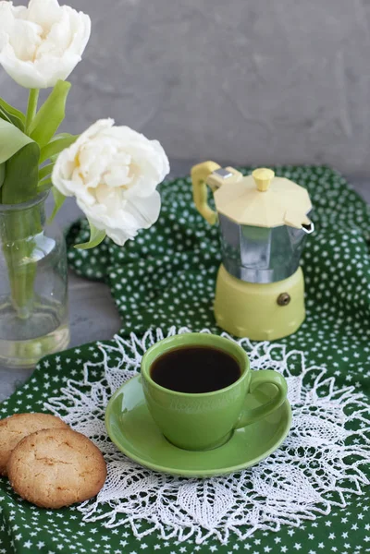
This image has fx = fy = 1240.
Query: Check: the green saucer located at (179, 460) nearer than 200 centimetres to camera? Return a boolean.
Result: true
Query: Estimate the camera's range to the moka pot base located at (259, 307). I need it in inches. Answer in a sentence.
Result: Looking through the camera, the moka pot base located at (259, 307) is about 44.5 inches away.
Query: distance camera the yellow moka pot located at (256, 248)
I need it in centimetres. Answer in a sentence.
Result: The depth of the yellow moka pot located at (256, 248) is 110.5 centimetres.
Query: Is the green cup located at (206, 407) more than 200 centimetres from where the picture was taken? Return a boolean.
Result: false
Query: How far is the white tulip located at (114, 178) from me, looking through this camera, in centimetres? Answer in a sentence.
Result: The distance from the camera to the white tulip located at (114, 178) is 88.0 centimetres.
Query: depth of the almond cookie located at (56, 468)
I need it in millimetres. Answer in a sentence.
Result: From where the picture was taken, the almond cookie located at (56, 468) is about 923 millimetres away.
